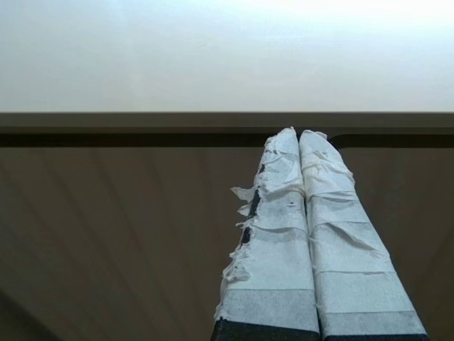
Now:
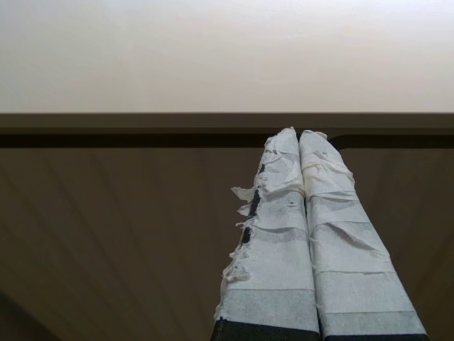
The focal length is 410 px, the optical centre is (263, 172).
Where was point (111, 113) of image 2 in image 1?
[112, 112]
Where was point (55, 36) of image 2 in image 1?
[56, 36]
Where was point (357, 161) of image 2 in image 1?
[357, 160]
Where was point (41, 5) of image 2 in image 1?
[42, 6]
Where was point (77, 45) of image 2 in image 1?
[78, 46]
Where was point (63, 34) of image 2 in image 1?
[64, 34]
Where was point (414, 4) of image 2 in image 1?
[414, 5]
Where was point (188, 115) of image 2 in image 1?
[189, 115]
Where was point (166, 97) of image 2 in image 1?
[167, 97]
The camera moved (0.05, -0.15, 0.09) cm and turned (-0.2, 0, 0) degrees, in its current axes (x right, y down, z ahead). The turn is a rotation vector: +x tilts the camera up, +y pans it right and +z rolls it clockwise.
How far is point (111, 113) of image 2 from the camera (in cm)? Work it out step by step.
Match in image 1: (112, 112)
Lens distortion: small
With the camera's turn undone = (112, 112) rotated by (0.2, 0, 0) degrees = (112, 111)
Parallax in y = 111 - 113 = -2 px, too small to triangulate
Estimated depth ≈ 29.8 cm
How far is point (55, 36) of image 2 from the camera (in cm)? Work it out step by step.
Match in image 1: (56, 36)
Lens distortion: small
With the camera's turn undone = (56, 36) rotated by (0.2, 0, 0) degrees = (56, 34)
Parallax in y = 34 - 36 = -2 px, too small to triangulate
Estimated depth ≈ 36.7 cm
